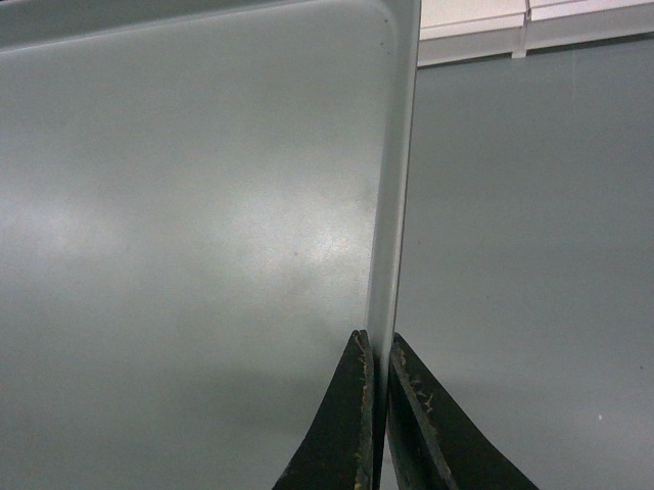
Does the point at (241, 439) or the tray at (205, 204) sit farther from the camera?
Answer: the tray at (205, 204)
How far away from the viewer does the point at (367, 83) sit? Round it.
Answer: roughly 13 centimetres
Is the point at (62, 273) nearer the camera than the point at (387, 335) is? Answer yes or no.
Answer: no
